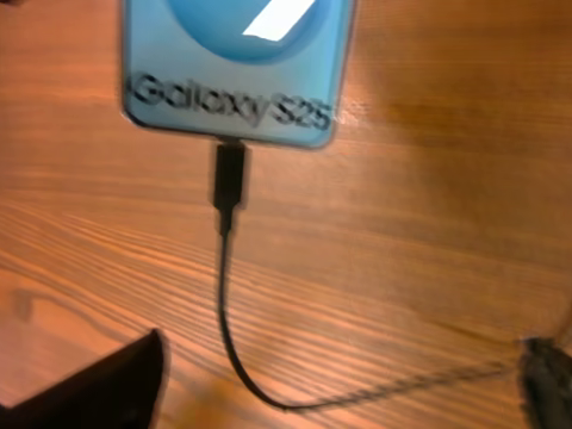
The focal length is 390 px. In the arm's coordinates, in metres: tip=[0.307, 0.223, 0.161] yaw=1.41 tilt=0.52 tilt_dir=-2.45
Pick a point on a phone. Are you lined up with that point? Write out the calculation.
Phone: pixel (232, 61)
Where the gripper would land: (449, 243)
Offset right in the image: about -0.050 m
Offset up in the image: about 0.081 m
Image right, in the arm's axes = (cos(yaw), sin(yaw)) = (cos(1.41), sin(1.41)) = (0.160, 0.987)
Image up, in the arm's axes = (-sin(yaw), cos(yaw)) = (-0.987, 0.160)
Move = offset right * image right + offset up * image up = -0.050 * (0.160, 0.987) + 0.081 * (-0.987, 0.160) = (-0.088, -0.036) m
Goal = tip + move = (0.307, 0.223) + (-0.088, -0.036) = (0.219, 0.187) m
Distance to move = sqrt((-0.088)^2 + (-0.036)^2) = 0.095 m
Lined up (within 0.02 m)? 0.095 >= 0.02, so no
